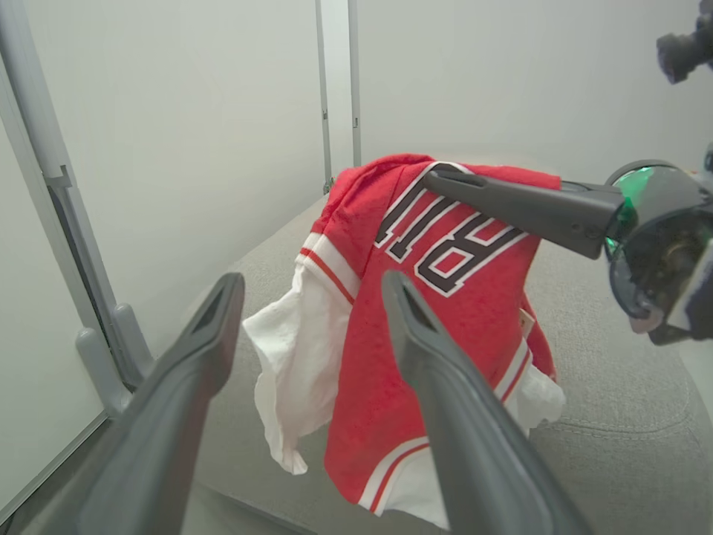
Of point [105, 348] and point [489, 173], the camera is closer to point [489, 173].
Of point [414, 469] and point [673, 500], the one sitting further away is point [673, 500].
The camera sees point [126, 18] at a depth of five hundred seventy millimetres.
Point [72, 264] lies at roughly five hundred thirty-eight millimetres from the camera.
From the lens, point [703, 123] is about nine hundred seventy-six millimetres away.
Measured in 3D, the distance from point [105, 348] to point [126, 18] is five hundred eighty-six millimetres.
